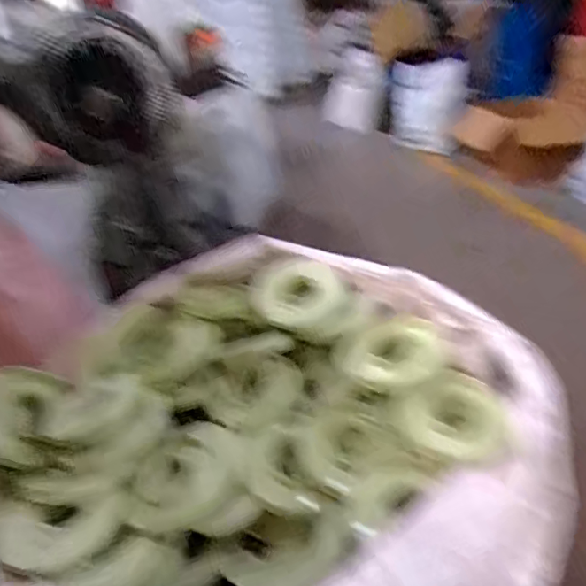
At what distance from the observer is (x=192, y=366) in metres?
0.730

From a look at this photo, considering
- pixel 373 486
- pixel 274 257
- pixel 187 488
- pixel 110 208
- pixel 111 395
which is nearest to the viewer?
pixel 373 486

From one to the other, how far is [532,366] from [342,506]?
0.990 feet

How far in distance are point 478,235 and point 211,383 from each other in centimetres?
158.5

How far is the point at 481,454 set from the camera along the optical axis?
56.1 cm

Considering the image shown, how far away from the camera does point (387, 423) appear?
61.0 cm

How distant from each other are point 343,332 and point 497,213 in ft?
4.749

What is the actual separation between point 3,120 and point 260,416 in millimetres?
1311

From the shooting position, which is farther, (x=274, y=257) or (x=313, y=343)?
(x=274, y=257)

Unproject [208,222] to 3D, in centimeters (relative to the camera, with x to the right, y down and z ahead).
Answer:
(-31.4, -26.1, 185.2)

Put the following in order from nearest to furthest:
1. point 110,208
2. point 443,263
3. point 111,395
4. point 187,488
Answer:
point 187,488, point 111,395, point 110,208, point 443,263

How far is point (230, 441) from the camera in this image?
2.168 feet

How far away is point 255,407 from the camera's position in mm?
692

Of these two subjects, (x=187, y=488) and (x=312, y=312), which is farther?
(x=312, y=312)

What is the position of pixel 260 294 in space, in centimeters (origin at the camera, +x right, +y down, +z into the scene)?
(-5.0, 0.2, 77.3)

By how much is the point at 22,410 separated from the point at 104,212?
3.569 feet

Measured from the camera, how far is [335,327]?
726 mm

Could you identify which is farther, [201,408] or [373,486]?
[201,408]

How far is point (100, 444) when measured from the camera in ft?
2.081

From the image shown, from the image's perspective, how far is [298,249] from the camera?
0.788 meters

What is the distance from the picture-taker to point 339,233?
2084mm

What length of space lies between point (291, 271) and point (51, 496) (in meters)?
0.435

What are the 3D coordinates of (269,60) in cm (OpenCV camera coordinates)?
(-9.7, -96.5, 207.4)
